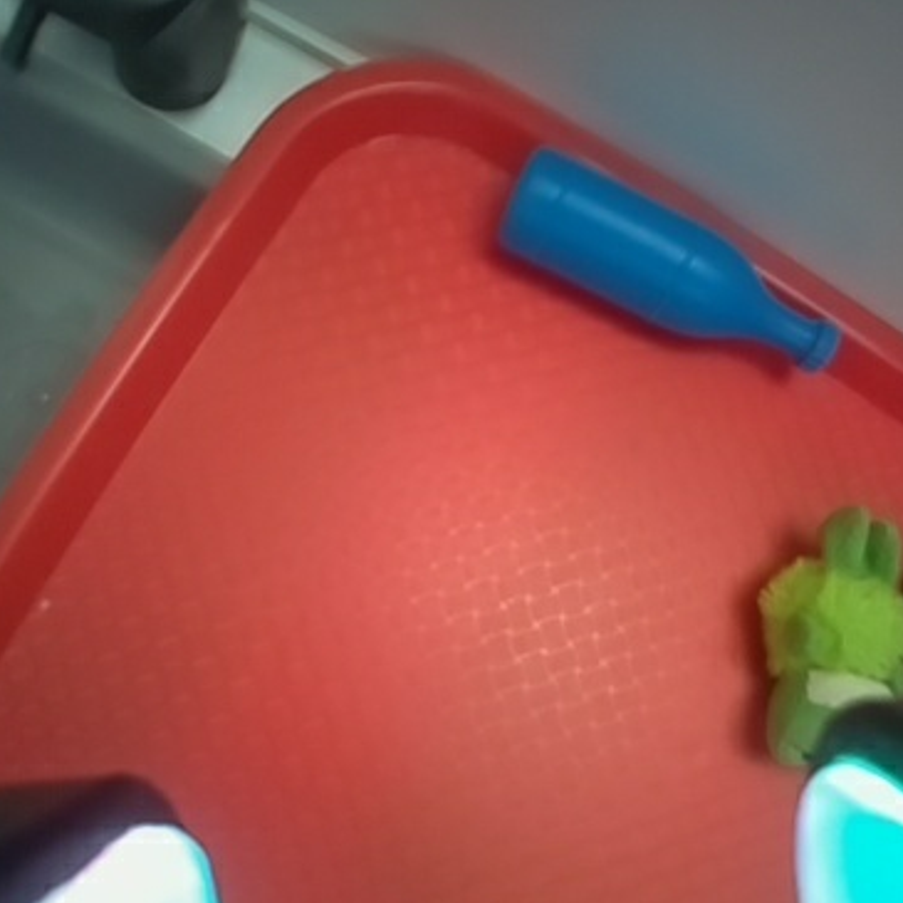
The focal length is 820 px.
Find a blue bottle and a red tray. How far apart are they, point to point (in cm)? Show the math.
Blue bottle: pixel (572, 218), depth ≈ 24.0 cm
Red tray: pixel (387, 550), depth ≈ 24.6 cm
Gap in the image plane ≈ 11.3 cm
Depth gap = 24.6 - 24.0 = 0.6 cm
Distance = √(gap in the image plane² + depth gap²) = √(11.3² + 0.6²) = 11.3 cm
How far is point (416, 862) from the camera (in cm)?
23.4
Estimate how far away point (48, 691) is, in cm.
22.4
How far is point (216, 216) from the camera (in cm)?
23.5
